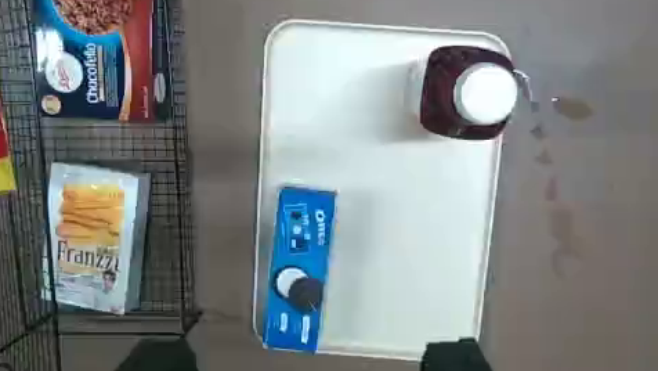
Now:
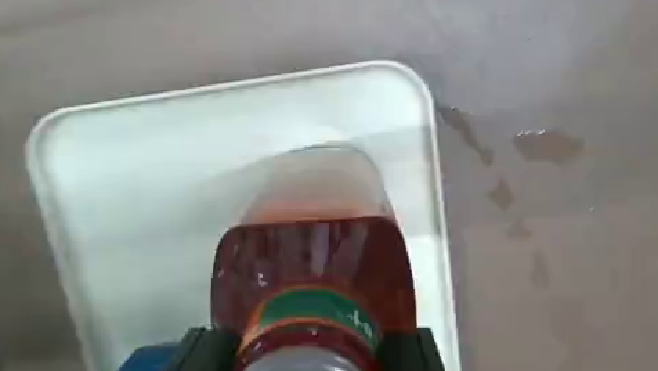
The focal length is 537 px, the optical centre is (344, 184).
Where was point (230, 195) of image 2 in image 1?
[375, 95]
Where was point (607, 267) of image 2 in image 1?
[594, 194]
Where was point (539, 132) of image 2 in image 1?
[568, 97]
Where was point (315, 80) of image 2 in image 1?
[444, 37]
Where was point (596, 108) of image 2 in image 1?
[605, 91]
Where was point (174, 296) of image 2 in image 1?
[323, 153]
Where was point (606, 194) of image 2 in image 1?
[601, 146]
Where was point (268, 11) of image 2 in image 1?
out of view
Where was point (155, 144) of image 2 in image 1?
[339, 54]
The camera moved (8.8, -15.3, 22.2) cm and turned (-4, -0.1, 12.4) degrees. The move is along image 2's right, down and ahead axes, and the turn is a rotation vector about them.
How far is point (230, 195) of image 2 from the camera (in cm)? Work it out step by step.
Same point in image 1: (375, 95)
Lens distortion: small
With the camera's turn undone = (375, 95) rotated by (4, 0.1, -12.4) degrees = (352, 51)
Parallax in y = 51 - 195 = -144 px
Pixels from centre = 51 - 184 = -133 px
Depth = (focal length * move down - pixels from centre * move ahead) / parallax = (537 * (-15.3) - (-133) * 22.2) / (-144) = (-8216.1 - (-2952.6)) / (-144) = -5263.5 / (-144) = 36.6 cm
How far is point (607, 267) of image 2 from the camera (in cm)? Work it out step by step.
Same point in image 1: (594, 194)
Lens distortion: small
With the camera's turn undone = (594, 194) rotated by (4, 0.1, -12.4) degrees = (589, 102)
Parallax in y = 102 - 267 = -165 px
Pixels from centre = 102 - 184 = -82 px
Depth = (focal length * move down - pixels from centre * move ahead) / parallax = (537 * (-15.3) - (-82) * 22.2) / (-165) = (-8216.1 - (-1820.4)) / (-165) = -6395.7 / (-165) = 38.8 cm
